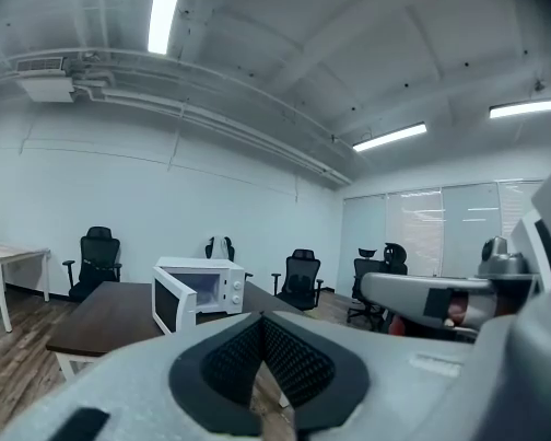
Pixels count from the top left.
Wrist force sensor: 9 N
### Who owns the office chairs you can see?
I can't tell from the photo.

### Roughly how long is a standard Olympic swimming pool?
About 50 metres.

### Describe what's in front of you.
Past my dark gripper fingers, a small white appliance with its door open sits on a dark-topped table in a white-walled room with black office chairs and ceiling lights.

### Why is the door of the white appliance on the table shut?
It isn't shut; it's open.

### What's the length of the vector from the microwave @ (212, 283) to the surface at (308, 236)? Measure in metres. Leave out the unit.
2.98

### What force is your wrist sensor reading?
9 N

